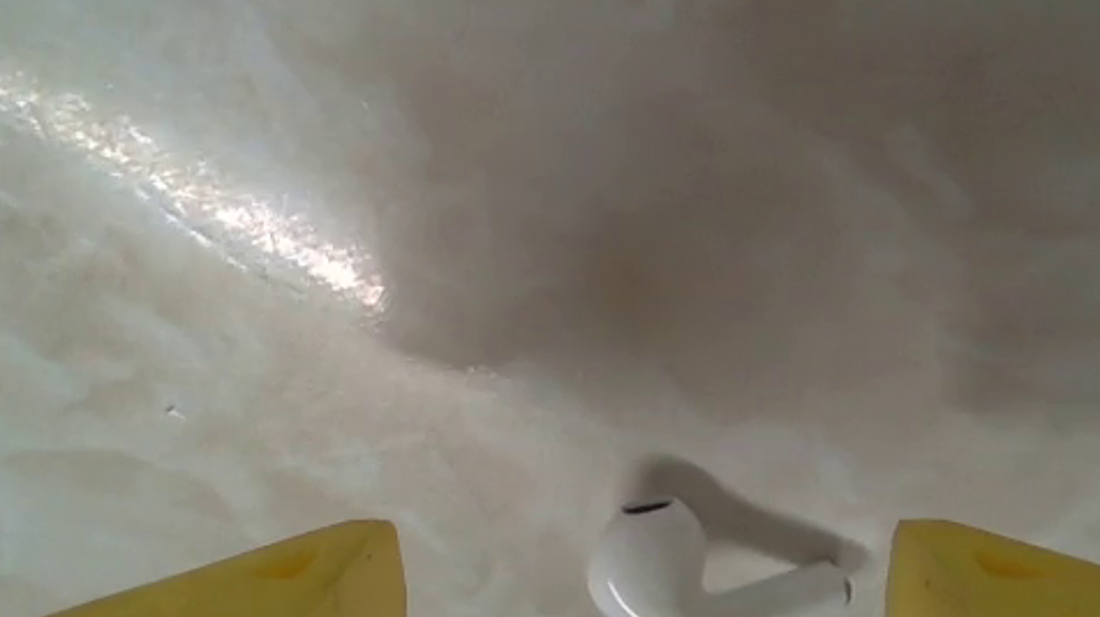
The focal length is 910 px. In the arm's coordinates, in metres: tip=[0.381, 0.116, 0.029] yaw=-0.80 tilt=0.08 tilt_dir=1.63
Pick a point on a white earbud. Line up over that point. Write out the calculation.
White earbud: pixel (657, 581)
Spot straight below the gripper: (655, 444)
Gap right in the image ≈ 0.000 m
Gap up in the image ≈ -0.017 m
Image right, in the arm's axes = (cos(yaw), sin(yaw)) = (cos(-0.80), sin(-0.80)) = (0.697, -0.717)
Image up, in the arm's axes = (-sin(yaw), cos(yaw)) = (0.717, 0.697)
Move = gap right × image right + gap up × image up = 0.000 × (0.697, -0.717) + (-0.017) × (0.717, 0.697) = (-0.012, -0.012) m
Goal = tip + move = (0.381, 0.116) + (-0.012, -0.012) = (0.369, 0.104) m
Length of the move = √((-0.012)² + (-0.012)²) = 0.017 m
Lined up to begin with (within 0.02 m)? 0.017 < 0.02, so yes
